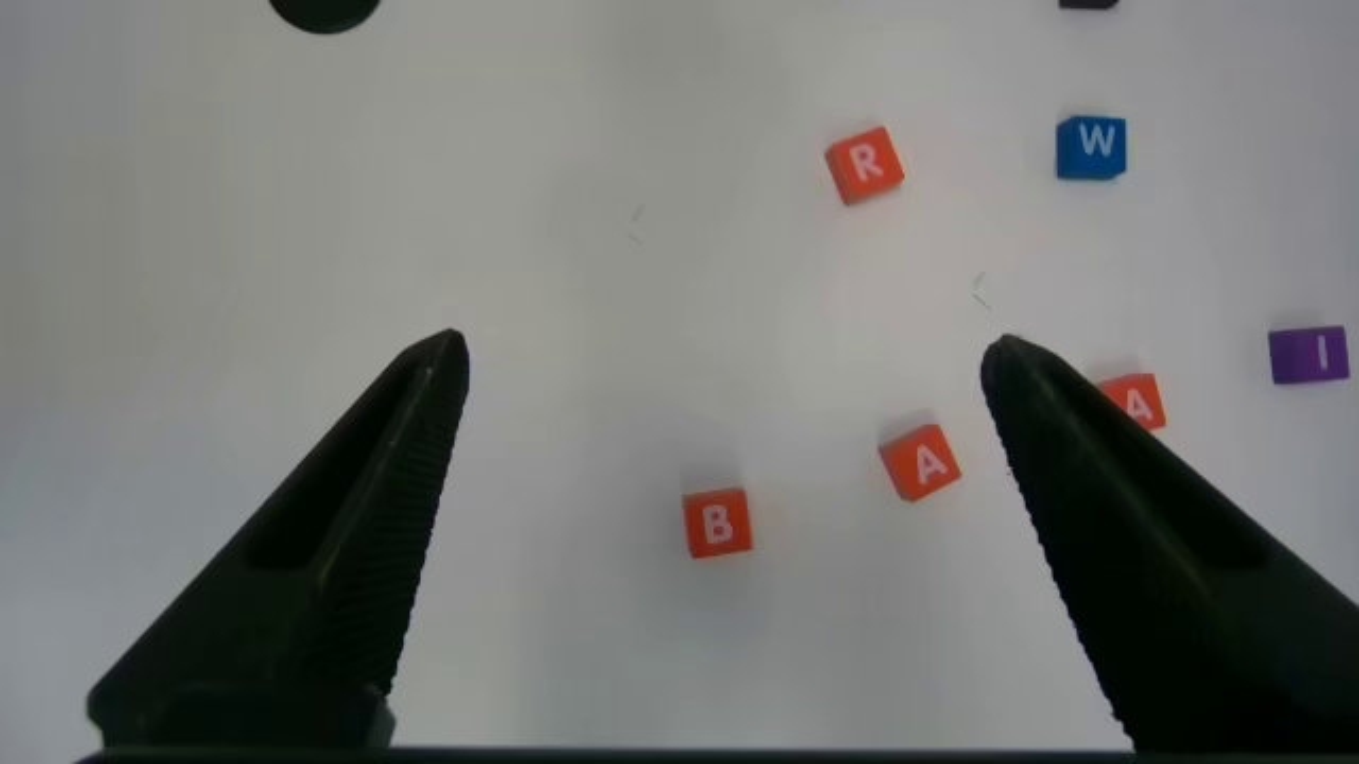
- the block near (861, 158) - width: 3.3 centimetres
